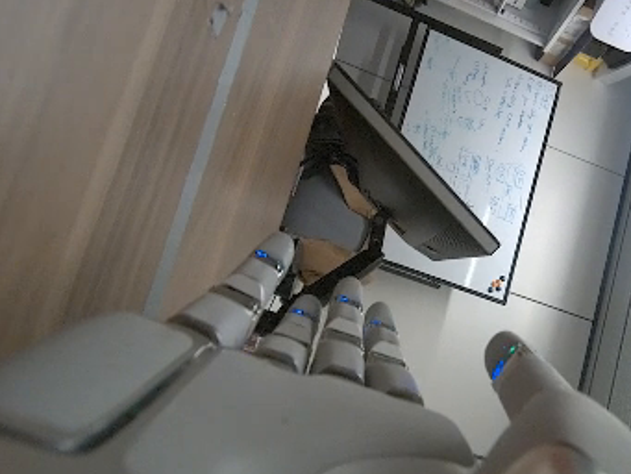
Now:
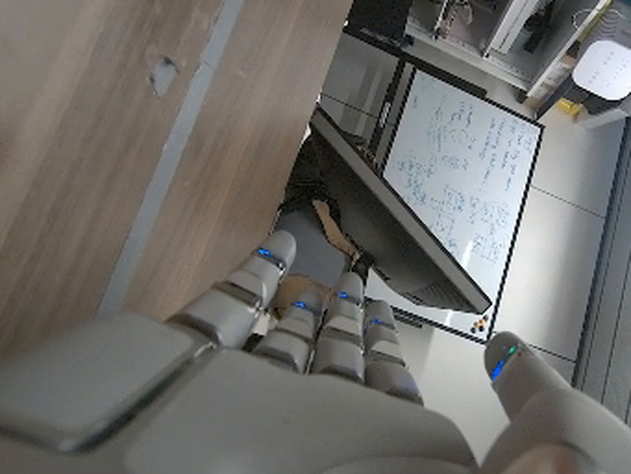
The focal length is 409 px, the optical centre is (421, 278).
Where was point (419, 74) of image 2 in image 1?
[432, 35]
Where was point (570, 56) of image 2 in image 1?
[588, 7]
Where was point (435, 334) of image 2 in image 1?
[453, 295]
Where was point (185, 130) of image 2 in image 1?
[233, 68]
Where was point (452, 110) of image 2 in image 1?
[467, 70]
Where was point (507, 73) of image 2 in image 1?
[523, 28]
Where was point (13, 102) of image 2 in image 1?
[134, 31]
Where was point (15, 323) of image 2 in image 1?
[132, 201]
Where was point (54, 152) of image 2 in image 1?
[154, 73]
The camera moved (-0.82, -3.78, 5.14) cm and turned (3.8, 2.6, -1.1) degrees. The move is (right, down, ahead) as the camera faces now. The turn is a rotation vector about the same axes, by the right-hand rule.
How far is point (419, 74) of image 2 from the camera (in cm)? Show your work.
Same point in image 1: (432, 35)
Lens distortion: small, but non-square pixels can throw off triangulation
Depth by eye: about 218.9 cm
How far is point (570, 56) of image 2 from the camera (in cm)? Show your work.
Same point in image 1: (588, 7)
Lens distortion: small, but non-square pixels can throw off triangulation
Depth by eye: about 216.8 cm
